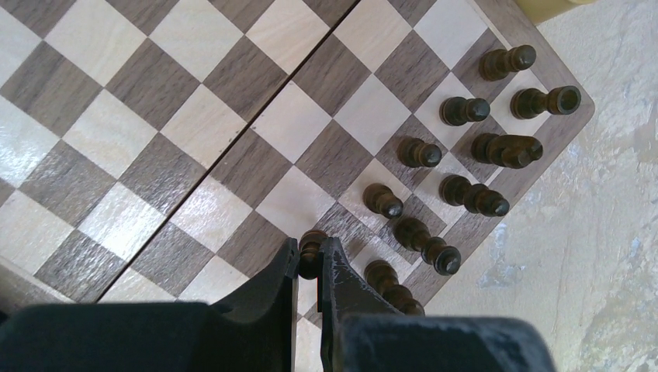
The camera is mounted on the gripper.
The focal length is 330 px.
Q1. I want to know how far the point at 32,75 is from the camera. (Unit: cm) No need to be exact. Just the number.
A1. 14

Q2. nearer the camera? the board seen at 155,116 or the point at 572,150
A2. board seen at 155,116

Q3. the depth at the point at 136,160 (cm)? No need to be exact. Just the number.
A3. 16

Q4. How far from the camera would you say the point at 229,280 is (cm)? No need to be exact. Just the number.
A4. 17

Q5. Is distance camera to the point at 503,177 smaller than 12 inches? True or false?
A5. True.

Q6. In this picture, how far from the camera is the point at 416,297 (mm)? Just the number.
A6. 197

